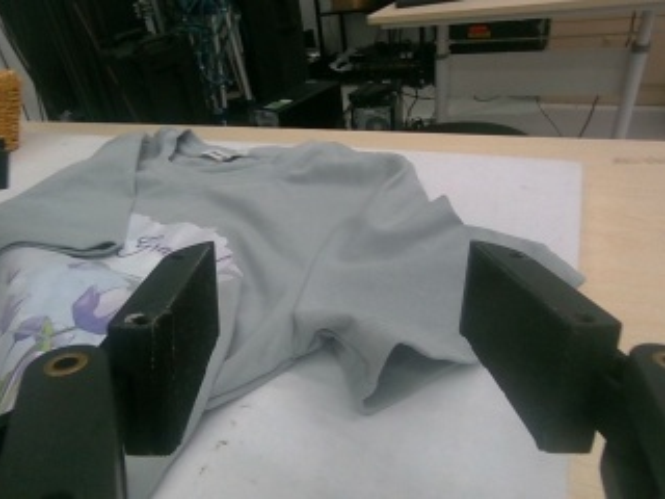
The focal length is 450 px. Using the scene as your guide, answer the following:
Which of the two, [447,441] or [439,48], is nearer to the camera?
[447,441]

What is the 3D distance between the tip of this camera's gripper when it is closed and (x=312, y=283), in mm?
123

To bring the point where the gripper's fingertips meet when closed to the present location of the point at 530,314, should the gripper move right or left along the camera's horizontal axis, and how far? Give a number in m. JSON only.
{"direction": "right", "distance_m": 0.033}

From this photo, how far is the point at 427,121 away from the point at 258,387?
6.913ft

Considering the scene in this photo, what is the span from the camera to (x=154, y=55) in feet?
6.151

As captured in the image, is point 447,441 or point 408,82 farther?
point 408,82

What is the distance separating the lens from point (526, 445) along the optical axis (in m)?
0.164

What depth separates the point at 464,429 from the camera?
6.72 inches

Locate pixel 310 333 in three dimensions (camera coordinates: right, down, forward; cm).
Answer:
(-0.9, 3.5, 19.0)

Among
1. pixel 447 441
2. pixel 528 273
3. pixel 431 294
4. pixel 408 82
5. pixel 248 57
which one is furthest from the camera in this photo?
pixel 408 82

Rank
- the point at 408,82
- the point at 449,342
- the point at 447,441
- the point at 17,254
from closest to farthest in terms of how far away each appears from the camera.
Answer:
1. the point at 447,441
2. the point at 449,342
3. the point at 17,254
4. the point at 408,82

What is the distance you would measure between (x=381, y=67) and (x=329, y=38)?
2.067ft

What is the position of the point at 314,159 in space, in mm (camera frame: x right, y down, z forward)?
(-14, -71, 356)

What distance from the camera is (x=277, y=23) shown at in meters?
2.294

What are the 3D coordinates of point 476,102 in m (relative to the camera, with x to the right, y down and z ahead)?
(0.532, -0.544, 1.711)

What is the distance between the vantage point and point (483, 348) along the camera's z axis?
0.098 meters

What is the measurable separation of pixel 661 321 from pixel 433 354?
130 mm

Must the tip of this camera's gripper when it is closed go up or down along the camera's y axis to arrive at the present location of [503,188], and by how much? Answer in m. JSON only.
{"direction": "up", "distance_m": 0.048}

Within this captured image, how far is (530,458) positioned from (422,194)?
0.185m

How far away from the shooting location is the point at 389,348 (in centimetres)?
16.2

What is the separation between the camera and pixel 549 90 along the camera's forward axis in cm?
156.2

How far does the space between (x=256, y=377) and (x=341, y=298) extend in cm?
6.4

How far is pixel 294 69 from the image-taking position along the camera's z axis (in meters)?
2.487

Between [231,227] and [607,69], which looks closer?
[231,227]

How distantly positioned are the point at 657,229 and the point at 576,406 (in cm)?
27.1

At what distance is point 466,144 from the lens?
42.4 centimetres

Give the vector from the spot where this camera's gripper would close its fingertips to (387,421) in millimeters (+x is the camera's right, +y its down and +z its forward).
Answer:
(20, 60, 63)
